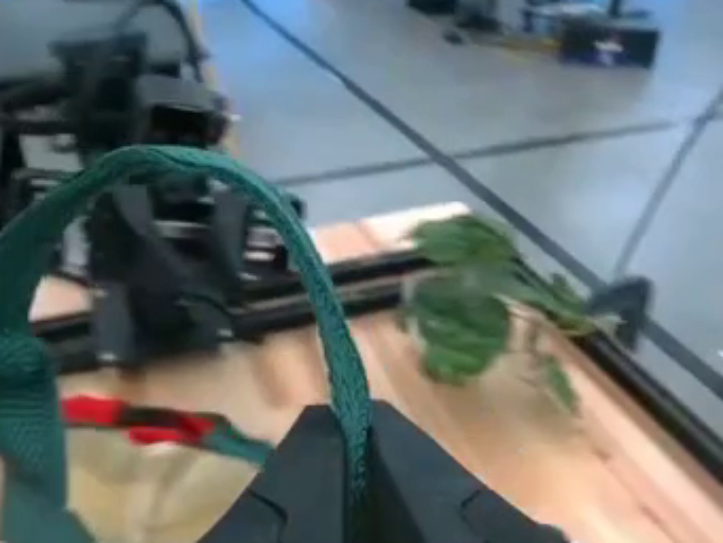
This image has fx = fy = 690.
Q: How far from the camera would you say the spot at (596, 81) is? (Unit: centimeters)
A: 391.8 centimeters.
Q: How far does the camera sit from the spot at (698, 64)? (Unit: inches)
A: 163.2 inches.
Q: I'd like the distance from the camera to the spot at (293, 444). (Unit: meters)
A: 0.086 meters.
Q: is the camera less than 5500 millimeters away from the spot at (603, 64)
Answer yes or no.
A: Yes.
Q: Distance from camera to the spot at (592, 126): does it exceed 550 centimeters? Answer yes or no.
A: No.
